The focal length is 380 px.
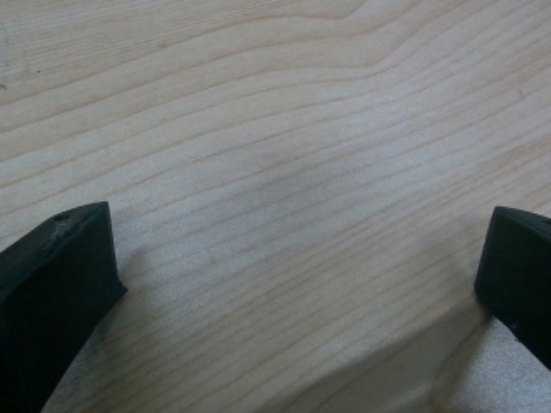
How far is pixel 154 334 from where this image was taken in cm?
9.2

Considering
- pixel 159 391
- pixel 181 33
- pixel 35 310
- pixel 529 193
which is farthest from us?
pixel 181 33

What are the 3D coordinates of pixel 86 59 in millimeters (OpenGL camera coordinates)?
(-66, 52, -128)

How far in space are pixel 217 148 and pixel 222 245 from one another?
0.102 ft

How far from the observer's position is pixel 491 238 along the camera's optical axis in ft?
0.265

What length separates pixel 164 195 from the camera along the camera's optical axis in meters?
0.107

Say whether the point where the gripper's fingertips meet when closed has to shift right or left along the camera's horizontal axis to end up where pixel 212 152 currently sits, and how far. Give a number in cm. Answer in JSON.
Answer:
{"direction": "left", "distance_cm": 2.5}

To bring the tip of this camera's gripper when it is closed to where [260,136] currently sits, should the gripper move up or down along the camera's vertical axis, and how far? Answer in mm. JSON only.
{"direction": "up", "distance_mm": 29}

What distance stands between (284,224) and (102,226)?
4.8 centimetres

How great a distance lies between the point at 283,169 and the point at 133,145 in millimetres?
47

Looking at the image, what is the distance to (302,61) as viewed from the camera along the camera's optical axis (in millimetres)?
130

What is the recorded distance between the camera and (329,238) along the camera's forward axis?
0.340 ft

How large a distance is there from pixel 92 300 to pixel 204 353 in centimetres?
3.1

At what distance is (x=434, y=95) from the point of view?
12.6 centimetres

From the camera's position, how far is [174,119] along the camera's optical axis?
0.118 metres

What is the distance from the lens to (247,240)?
0.336 feet

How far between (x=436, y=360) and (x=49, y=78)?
14.5 centimetres

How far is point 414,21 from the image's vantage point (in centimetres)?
14.0

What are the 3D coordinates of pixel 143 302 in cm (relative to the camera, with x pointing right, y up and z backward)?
(-3.4, -2.5, -9.5)

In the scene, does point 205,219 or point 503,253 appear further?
point 205,219

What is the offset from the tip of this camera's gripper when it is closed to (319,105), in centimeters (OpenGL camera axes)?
(0.9, 4.0, -0.9)

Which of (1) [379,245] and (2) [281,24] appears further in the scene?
(2) [281,24]

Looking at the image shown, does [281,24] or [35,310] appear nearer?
[35,310]

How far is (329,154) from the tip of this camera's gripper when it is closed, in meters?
0.026

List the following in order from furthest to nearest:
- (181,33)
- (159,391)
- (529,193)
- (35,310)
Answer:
(181,33), (529,193), (159,391), (35,310)

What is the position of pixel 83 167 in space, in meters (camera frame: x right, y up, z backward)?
(-0.058, 0.012, -0.110)

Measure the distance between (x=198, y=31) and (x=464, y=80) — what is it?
0.094 metres
